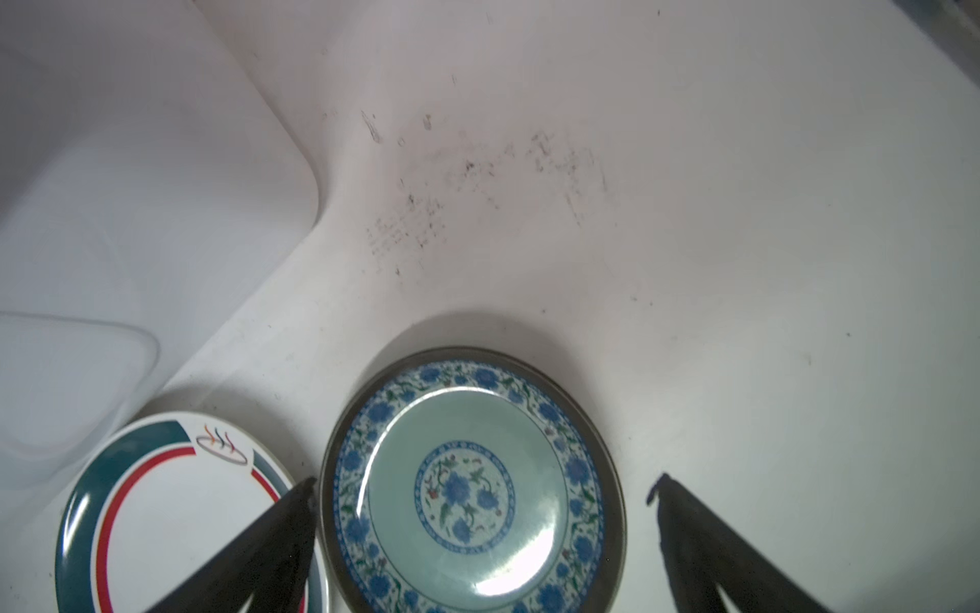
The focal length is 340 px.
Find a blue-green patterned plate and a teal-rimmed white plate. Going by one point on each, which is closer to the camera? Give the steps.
Blue-green patterned plate: at (474, 496), depth ~ 17.4 cm
Teal-rimmed white plate: at (181, 479), depth ~ 20.3 cm
Depths: 17.4 < 20.3
Closer to the camera: blue-green patterned plate
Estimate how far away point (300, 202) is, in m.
0.17
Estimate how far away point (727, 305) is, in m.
0.16
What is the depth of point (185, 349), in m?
0.18
